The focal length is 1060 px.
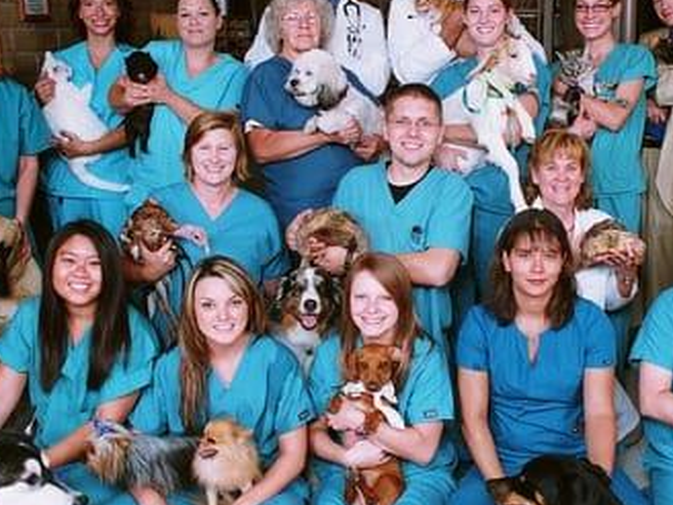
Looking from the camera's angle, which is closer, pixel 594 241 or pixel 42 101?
pixel 594 241

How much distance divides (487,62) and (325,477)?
1292 mm

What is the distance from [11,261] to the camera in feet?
10.7

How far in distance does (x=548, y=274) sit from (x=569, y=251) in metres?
0.10

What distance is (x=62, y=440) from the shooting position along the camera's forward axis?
2714 millimetres

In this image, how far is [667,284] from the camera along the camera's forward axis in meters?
3.71

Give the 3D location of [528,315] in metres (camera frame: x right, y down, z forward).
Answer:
(0.49, 0.16, 2.69)

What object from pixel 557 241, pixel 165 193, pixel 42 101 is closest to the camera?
pixel 557 241

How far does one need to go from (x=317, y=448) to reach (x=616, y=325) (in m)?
1.07

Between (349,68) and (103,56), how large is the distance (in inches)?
35.6

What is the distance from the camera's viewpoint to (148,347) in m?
2.76

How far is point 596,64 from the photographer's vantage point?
11.0 feet

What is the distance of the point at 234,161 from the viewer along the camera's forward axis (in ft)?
9.84

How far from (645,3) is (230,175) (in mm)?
8065

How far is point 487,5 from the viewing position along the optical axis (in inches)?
122

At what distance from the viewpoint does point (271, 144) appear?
10.4 ft

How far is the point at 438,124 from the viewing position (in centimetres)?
290

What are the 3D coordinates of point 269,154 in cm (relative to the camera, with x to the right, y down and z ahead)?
(-20, -29, 318)

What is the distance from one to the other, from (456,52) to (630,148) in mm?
639

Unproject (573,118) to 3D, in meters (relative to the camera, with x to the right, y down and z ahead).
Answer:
(0.76, -0.43, 3.35)

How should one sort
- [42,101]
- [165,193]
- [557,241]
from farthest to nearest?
1. [42,101]
2. [165,193]
3. [557,241]
